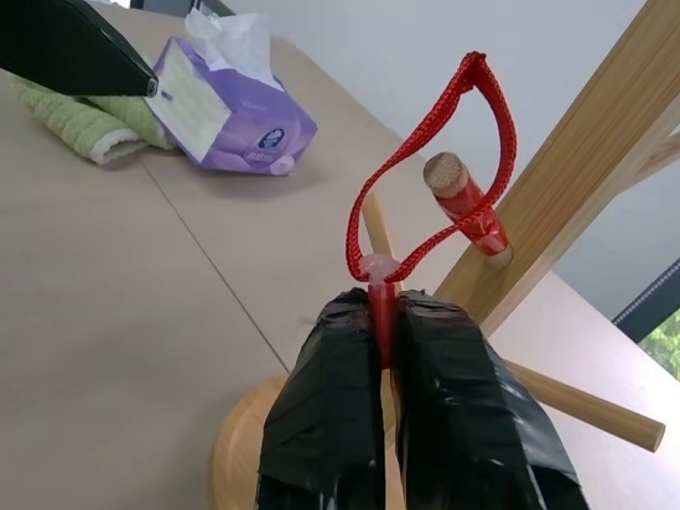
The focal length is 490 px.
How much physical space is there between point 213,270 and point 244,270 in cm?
2.4

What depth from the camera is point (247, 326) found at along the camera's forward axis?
320 mm

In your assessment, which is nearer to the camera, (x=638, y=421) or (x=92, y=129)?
(x=638, y=421)

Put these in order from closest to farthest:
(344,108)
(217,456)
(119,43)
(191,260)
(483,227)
(483,227) → (119,43) → (217,456) → (191,260) → (344,108)

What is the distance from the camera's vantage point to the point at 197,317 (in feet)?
1.011

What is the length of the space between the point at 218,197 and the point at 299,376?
363 millimetres

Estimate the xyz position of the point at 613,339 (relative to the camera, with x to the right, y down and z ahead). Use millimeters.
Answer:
(300, 93, 537)

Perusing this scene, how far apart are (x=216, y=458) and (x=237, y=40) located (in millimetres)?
328

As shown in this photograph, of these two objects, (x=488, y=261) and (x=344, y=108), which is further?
(x=344, y=108)

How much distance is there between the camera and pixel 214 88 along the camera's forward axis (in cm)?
36.7

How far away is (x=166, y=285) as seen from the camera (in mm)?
317

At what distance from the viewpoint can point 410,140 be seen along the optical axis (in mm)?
106

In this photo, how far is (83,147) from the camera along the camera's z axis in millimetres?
354

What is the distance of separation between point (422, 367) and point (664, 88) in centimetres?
11.4

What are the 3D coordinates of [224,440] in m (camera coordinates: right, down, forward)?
(-0.058, 0.093, 0.240)

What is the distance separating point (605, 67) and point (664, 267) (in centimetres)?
73.5

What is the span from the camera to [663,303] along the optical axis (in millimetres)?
772

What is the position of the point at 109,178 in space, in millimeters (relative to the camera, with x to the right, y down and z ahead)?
(-178, -59, 372)

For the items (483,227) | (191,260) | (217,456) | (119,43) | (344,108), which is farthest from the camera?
(344,108)

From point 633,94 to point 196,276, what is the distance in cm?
27.6

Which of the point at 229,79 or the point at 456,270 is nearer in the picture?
the point at 456,270

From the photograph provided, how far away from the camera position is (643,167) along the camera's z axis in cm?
16.1

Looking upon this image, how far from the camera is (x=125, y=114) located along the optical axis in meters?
0.385
